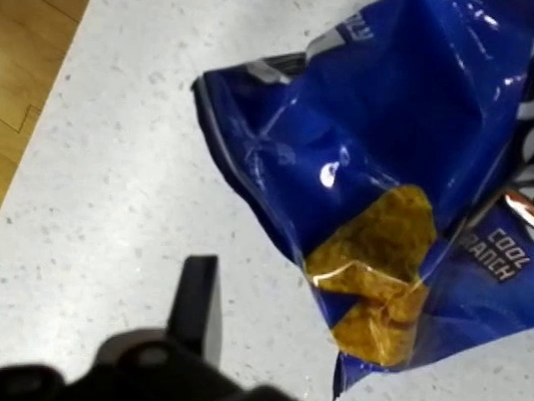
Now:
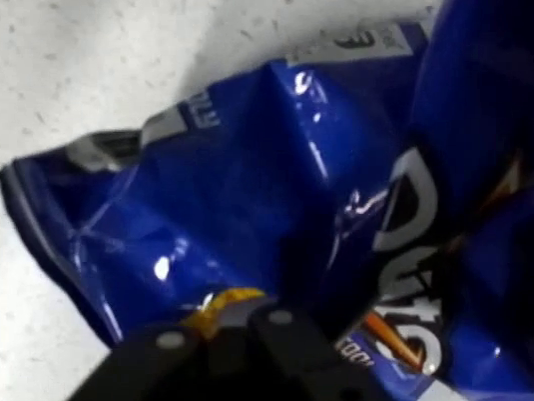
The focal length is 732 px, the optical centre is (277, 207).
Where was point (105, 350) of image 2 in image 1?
[230, 253]
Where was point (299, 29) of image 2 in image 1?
out of view
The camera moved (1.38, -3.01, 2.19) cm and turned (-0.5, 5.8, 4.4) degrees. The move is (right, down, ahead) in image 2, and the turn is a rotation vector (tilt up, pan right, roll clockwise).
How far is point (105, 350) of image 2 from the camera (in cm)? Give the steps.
Match in image 1: (230, 253)
Lens distortion: small
With the camera's turn undone = (230, 253) rotated by (0.5, -5.8, -4.4) degrees = (158, 253)
Disparity in y = 253 - 350 = -97 px
Pixels from centre = 253 - 207 = 46 px
Depth = (focal length · move down - pixels from centre · move ahead) / disparity = (732 · (-3.01) - 46 · 2.19) / (-97) = (-2203.32 - 100.74) / (-97) = -2304.06 / (-97) = 23.8 cm
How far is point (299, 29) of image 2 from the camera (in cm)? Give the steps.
Match in image 1: out of view, so can't triangulate
Estimated depth ≈ 19.3 cm
